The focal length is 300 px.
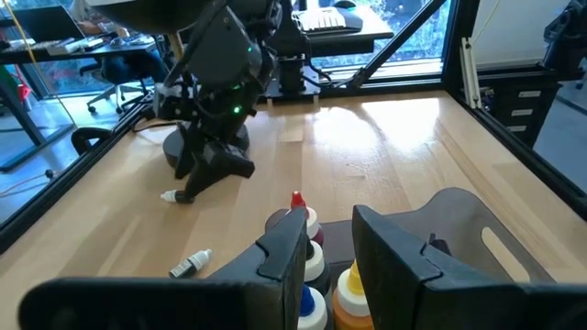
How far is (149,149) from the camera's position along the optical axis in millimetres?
586

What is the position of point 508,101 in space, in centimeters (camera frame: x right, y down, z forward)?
(50.8, -15.9, 70.1)

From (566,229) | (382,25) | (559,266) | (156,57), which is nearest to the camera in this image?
(559,266)

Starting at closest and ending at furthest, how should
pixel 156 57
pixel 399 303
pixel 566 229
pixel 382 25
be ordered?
pixel 399 303
pixel 566 229
pixel 382 25
pixel 156 57

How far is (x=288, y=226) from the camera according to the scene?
8.4cm

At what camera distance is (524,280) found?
0.299m

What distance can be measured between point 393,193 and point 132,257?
35.1 centimetres

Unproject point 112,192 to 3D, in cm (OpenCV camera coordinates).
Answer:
(-29.7, 4.0, 47.7)

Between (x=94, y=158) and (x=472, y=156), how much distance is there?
0.676 meters

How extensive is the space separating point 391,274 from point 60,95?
4556 mm

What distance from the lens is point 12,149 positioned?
8.843ft

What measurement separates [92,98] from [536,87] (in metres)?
4.133

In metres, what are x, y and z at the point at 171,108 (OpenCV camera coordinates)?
(-0.142, -0.068, 0.337)

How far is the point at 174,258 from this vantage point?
0.358 metres

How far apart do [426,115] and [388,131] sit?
10.8 cm

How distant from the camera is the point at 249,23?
34.7cm

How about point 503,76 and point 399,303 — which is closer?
point 399,303

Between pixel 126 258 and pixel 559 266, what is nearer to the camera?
pixel 559 266

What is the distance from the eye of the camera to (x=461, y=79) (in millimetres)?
665

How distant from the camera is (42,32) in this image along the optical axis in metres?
1.953

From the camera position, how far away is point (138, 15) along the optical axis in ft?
1.198

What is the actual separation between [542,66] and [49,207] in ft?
3.466

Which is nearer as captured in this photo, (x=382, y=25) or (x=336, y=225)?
(x=336, y=225)
